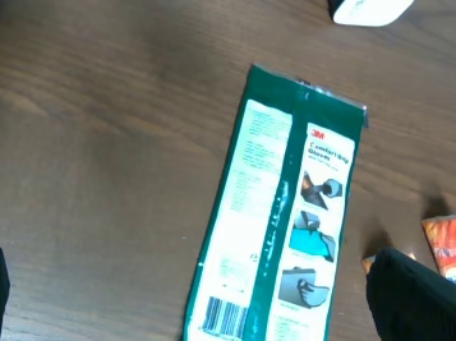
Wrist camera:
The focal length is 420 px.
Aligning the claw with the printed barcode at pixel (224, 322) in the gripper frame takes 0.033 m right and 0.244 m down.
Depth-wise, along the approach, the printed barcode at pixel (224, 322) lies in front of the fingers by 0.178 m.
